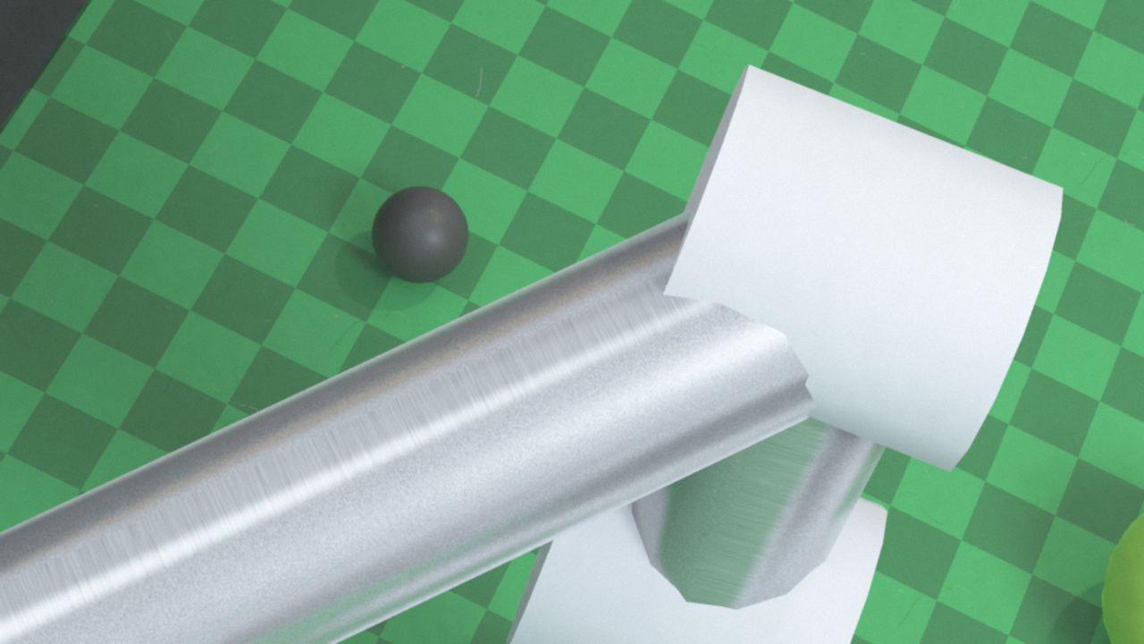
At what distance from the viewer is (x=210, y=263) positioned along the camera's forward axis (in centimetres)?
123.5

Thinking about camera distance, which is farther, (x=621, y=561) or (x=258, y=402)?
(x=258, y=402)

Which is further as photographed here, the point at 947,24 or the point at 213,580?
the point at 947,24

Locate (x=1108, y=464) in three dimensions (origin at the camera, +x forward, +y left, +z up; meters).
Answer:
(1.277, -0.197, -0.052)

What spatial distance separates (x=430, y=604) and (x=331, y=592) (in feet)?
1.048

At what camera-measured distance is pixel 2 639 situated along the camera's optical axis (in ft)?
2.786

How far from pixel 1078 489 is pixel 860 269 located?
0.427 meters

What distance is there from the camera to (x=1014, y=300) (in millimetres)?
865

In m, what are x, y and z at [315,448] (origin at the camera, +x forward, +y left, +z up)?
(0.863, 0.064, -0.031)

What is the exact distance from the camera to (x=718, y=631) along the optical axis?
960 mm

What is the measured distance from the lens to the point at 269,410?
88.3cm

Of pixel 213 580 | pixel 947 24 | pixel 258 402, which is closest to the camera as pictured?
pixel 213 580

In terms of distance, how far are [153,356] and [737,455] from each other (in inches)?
13.70

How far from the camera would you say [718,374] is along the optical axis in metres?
0.869

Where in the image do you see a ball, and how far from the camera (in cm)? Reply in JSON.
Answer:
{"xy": [420, 234], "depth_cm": 122.4}

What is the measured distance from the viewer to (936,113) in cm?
135.0

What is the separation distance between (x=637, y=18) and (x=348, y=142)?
0.135 metres

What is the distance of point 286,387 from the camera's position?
1214 millimetres
